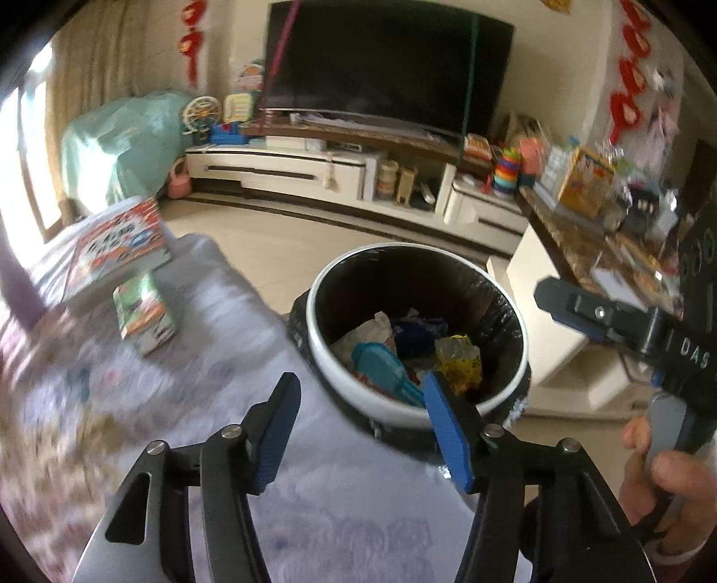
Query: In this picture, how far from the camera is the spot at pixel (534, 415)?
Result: The camera is separated from the spot at pixel (534, 415) by 0.630 meters.
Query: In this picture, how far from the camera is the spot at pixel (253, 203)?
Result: The camera is separated from the spot at pixel (253, 203) by 1.281 meters.
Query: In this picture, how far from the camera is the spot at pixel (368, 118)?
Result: The camera is separated from the spot at pixel (368, 118) by 1.060 meters.
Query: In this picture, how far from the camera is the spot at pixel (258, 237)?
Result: The camera is separated from the spot at pixel (258, 237) by 1.103 meters.
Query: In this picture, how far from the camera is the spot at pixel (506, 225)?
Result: The camera is separated from the spot at pixel (506, 225) by 1.060 meters.
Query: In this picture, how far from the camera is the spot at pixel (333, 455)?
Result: The camera is separated from the spot at pixel (333, 455) by 0.156 meters.
